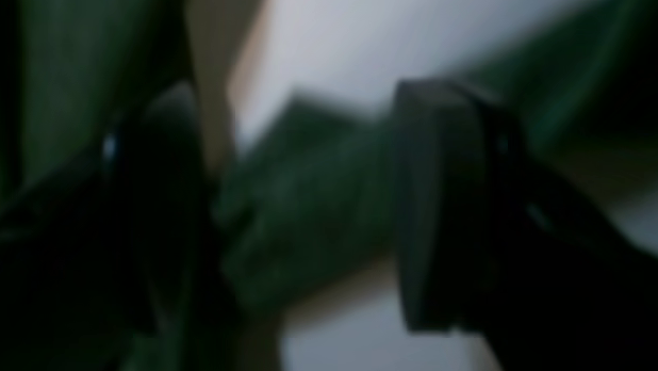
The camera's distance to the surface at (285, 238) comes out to 0.161 m.
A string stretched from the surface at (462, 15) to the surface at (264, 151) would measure 0.066 m.
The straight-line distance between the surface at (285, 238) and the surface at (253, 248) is 0.011 m.
